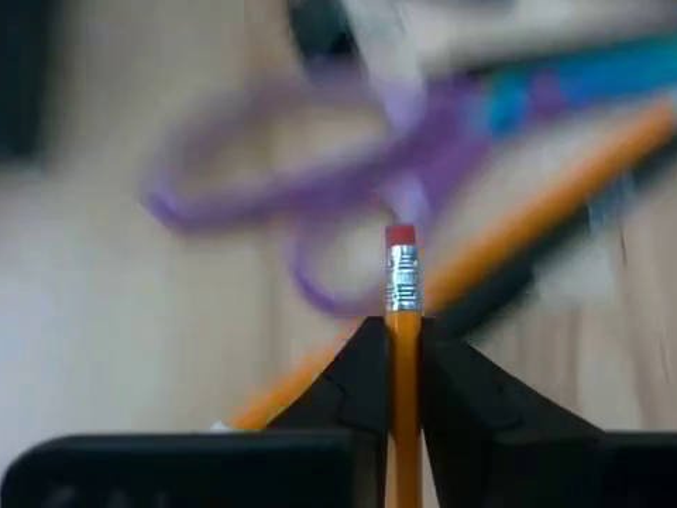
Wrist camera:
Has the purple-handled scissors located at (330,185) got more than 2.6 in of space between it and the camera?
Yes
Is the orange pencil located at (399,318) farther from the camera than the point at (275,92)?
No
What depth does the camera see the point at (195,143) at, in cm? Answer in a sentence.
Along the camera's viewing axis, the point at (195,143) is 15.0 cm out.
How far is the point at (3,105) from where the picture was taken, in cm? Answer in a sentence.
In this image, the depth of the point at (3,105) is roughly 14.2 cm.
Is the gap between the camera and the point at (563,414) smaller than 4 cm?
No
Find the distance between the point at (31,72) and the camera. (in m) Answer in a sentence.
From where the picture was taken, the point at (31,72) is about 0.151 m away.
